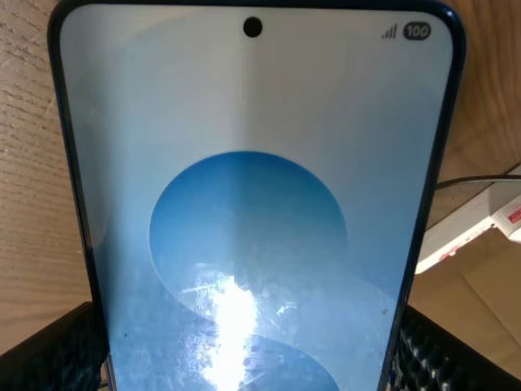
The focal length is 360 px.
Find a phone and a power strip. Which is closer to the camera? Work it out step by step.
Phone: at (255, 111), depth ≈ 6.7 cm
Power strip: at (513, 207), depth ≈ 33.6 cm
Depths: 6.7 < 33.6
Closer: phone
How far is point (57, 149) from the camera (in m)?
0.129
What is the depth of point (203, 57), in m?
0.063
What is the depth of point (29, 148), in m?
0.124
